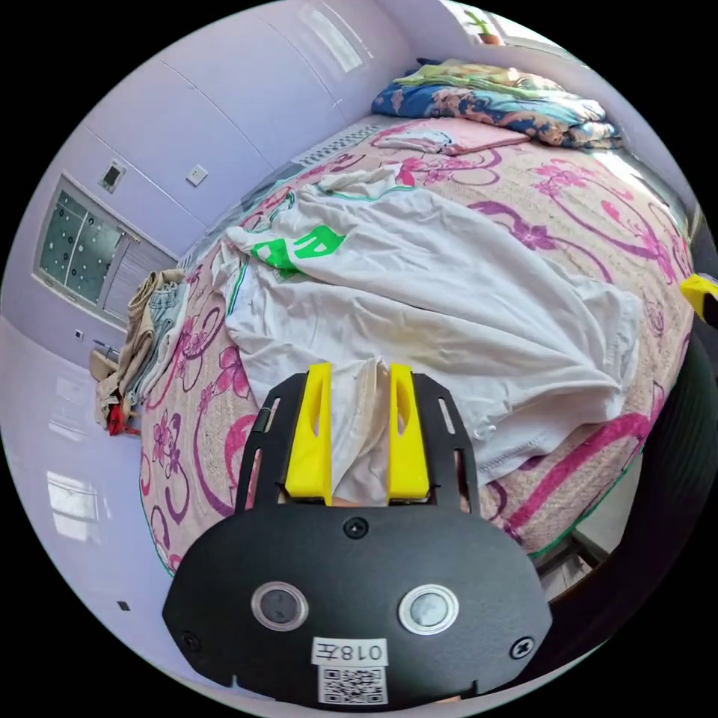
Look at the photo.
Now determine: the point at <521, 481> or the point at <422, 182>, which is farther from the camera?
point at <422, 182>

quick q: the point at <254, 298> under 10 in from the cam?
No

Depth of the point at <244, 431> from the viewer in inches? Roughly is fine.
12

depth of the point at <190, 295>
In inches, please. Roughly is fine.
29

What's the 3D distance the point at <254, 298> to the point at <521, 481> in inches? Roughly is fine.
23

